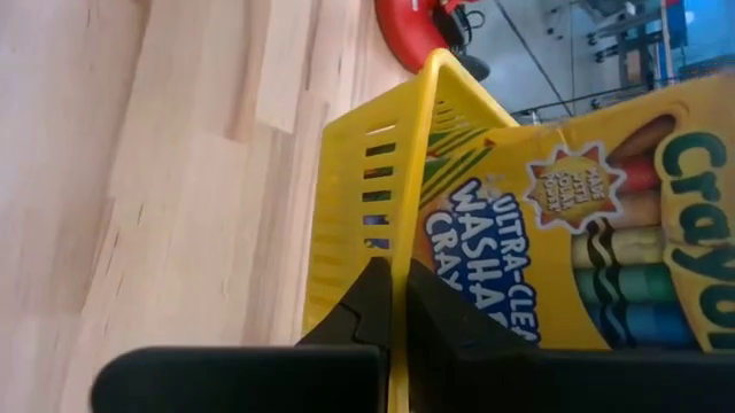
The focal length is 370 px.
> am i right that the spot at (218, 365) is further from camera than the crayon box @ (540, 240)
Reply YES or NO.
NO
